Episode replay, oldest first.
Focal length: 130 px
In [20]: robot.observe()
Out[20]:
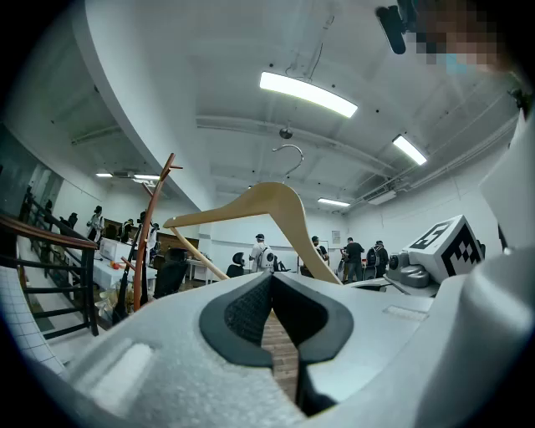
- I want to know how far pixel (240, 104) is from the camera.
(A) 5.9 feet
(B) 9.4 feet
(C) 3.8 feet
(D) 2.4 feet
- A
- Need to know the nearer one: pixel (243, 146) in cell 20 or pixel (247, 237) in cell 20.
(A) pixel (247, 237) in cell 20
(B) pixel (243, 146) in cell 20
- B
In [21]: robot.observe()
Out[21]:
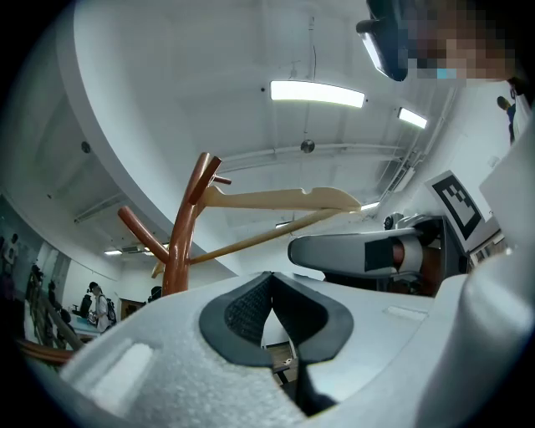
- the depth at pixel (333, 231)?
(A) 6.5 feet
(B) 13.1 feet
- B
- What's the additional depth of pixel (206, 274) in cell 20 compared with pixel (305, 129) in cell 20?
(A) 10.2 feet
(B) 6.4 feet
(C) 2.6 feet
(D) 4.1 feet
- D
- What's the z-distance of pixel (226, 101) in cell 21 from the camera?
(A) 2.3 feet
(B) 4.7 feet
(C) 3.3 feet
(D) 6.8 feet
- B
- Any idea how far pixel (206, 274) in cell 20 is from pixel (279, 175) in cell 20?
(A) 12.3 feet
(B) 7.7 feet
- A
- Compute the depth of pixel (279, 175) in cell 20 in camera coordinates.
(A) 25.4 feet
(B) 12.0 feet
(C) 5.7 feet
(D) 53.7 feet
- B
